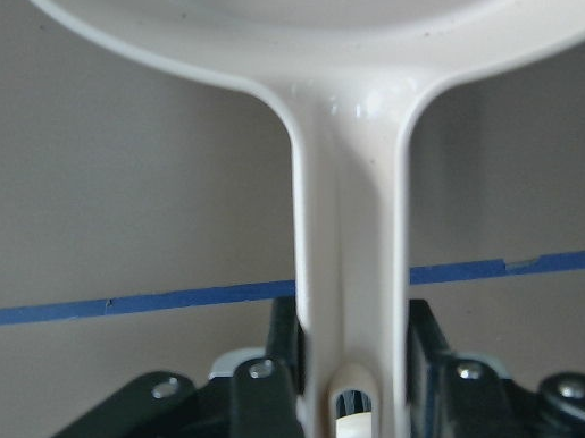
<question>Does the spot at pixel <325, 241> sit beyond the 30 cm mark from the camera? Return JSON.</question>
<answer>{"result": false}</answer>
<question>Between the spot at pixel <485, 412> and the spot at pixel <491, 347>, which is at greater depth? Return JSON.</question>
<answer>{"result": "spot at pixel <491, 347>"}</answer>
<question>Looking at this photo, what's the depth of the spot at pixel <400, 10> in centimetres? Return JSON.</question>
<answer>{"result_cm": 17.6}</answer>
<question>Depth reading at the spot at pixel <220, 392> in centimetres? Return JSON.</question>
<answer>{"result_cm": 10.8}</answer>
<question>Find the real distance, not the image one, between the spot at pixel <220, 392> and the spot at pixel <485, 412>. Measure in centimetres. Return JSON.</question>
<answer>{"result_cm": 5.1}</answer>
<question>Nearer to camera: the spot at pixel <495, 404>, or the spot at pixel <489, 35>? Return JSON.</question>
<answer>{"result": "spot at pixel <495, 404>"}</answer>
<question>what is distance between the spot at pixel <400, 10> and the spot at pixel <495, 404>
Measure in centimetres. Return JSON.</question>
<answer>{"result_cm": 13.3}</answer>
